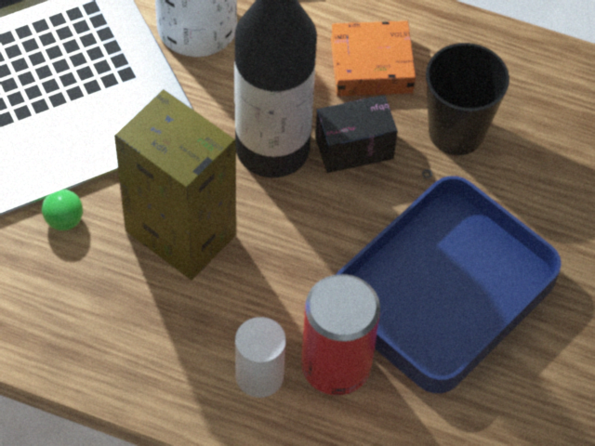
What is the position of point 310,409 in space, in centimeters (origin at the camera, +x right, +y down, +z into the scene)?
(1.2, 17.3, 152.1)

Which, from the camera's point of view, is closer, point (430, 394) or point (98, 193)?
point (430, 394)

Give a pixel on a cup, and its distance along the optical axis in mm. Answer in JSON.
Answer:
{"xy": [463, 87], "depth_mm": 1666}

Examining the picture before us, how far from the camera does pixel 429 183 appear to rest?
5.415ft

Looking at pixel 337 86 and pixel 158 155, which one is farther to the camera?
pixel 337 86

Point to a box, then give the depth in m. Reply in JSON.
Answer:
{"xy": [177, 183], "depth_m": 1.446}

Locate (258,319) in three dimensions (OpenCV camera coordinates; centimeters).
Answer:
(-3.5, 8.7, 148.2)

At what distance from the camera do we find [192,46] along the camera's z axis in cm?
170.1

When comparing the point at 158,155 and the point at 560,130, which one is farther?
the point at 560,130

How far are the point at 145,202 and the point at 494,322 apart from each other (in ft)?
1.153

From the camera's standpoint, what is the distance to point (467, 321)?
156.9 cm

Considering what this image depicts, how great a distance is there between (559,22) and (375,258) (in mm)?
1163

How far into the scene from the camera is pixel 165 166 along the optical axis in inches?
57.05

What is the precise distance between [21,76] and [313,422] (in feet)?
1.576

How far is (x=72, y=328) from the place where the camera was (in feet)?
5.106

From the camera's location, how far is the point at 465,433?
1513 mm

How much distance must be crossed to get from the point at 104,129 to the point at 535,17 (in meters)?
1.179

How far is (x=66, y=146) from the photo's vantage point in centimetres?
164.6

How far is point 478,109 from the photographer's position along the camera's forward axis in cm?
158.0
